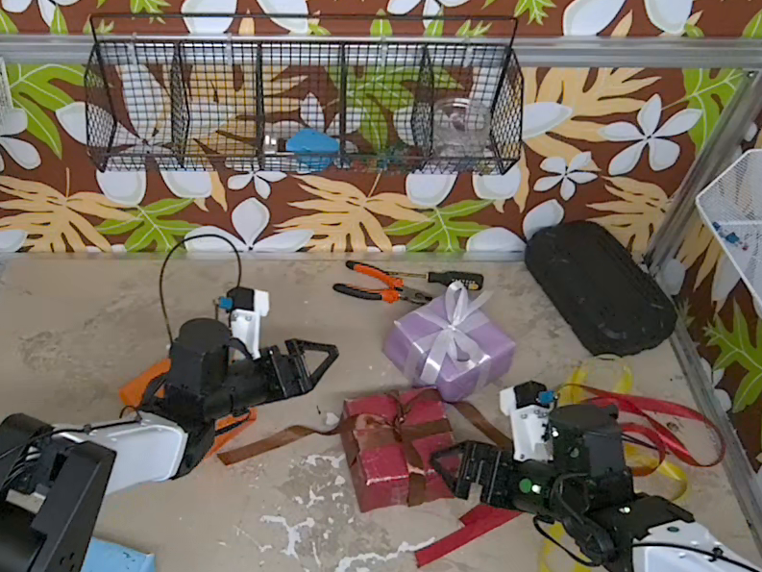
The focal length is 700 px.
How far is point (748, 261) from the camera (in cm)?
102.6
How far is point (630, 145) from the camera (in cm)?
109.8
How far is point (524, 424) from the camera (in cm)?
80.8
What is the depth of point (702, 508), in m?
0.94
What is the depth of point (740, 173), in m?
1.06
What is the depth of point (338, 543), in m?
0.91
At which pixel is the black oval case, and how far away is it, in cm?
(618, 306), 108.9 cm
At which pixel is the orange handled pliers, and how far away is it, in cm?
(397, 291), 116.7 cm
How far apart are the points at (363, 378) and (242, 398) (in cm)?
30.7
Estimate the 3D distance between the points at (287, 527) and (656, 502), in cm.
44.7
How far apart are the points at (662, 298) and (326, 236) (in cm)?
55.0
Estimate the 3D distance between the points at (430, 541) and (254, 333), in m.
0.36
